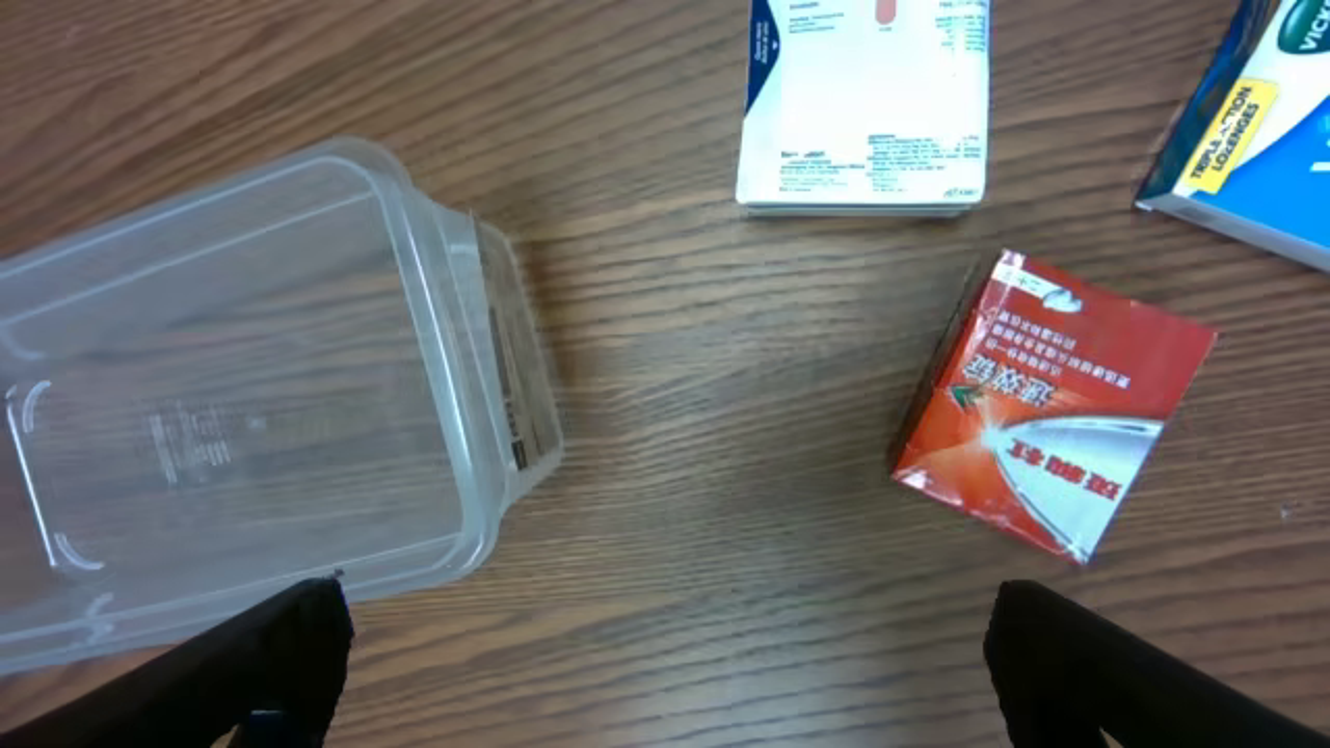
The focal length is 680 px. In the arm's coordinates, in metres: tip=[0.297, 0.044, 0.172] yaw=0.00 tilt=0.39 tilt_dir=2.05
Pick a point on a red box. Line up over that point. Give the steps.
Red box: at (1069, 362)
Where the gripper would land: (744, 419)
Offset right in the image ≈ 0.107 m
Offset up in the image ≈ 0.027 m
Image right, in the arm's axes = (cos(yaw), sin(yaw)) = (cos(0.00), sin(0.00)) = (1.000, 0.000)
Image up, in the arm's axes = (-sin(yaw), cos(yaw)) = (0.000, 1.000)
Move = offset right * image right + offset up * image up = 0.107 * (1.000, 0.000) + 0.027 * (0.000, 1.000) = (0.107, 0.027) m
Target = tip + move = (0.297, 0.044) + (0.107, 0.027) = (0.404, 0.071) m
Length of the move = sqrt(0.107^2 + 0.027^2) = 0.110 m
Lined up already (within 0.02 m)? 0.110 >= 0.02, so no
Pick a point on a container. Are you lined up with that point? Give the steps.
Container: at (283, 416)
Where the gripper would land: (744, 419)
Offset right in the image ≈ -0.218 m
Offset up in the image ≈ -0.007 m
Image right, in the arm's axes = (cos(yaw), sin(yaw)) = (cos(0.00), sin(0.00)) = (1.000, 0.000)
Image up, in the arm's axes = (-sin(yaw), cos(yaw)) = (0.000, 1.000)
Move = offset right * image right + offset up * image up = -0.218 * (1.000, 0.000) + (-0.007) * (0.000, 1.000) = (-0.218, -0.007) m
Target = tip + move = (0.297, 0.044) + (-0.218, -0.007) = (0.079, 0.037) m
Length of the move = sqrt((-0.218)^2 + (-0.007)^2) = 0.218 m
Lined up (within 0.02 m)? 0.218 >= 0.02, so no
